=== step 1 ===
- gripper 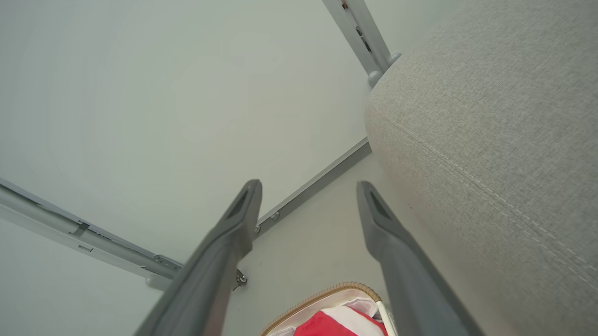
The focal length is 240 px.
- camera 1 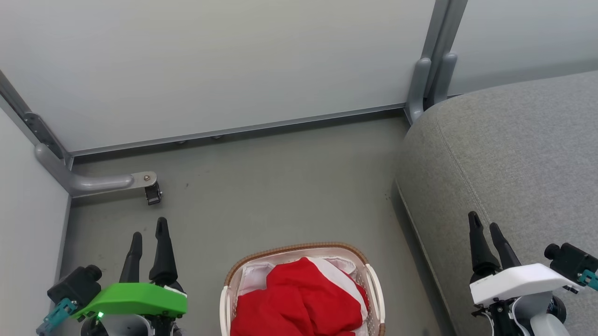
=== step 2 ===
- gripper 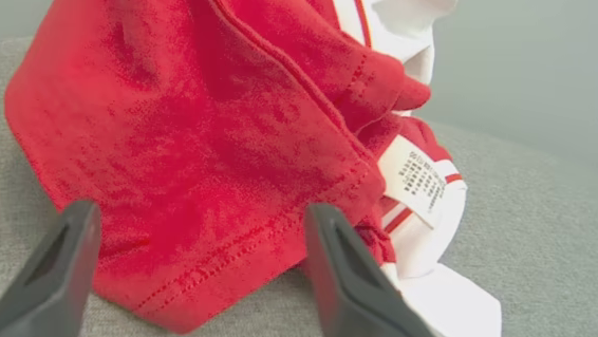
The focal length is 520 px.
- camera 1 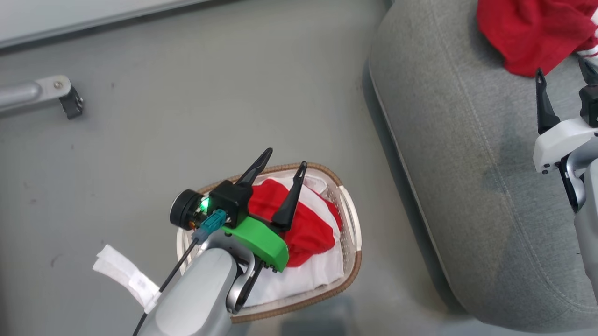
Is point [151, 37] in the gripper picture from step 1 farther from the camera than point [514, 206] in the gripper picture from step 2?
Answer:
Yes.
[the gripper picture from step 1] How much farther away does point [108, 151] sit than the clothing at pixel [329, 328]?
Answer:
Around 26.5 cm.
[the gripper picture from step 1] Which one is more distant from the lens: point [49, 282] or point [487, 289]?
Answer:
Point [49, 282].
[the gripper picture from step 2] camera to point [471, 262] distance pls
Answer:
Around 29.5 cm.
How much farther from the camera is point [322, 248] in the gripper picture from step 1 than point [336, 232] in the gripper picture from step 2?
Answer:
62.1 cm.
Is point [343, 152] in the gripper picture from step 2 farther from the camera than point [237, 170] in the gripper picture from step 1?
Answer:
No.
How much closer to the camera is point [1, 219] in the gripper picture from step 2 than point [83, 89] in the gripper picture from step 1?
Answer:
40.7 cm.
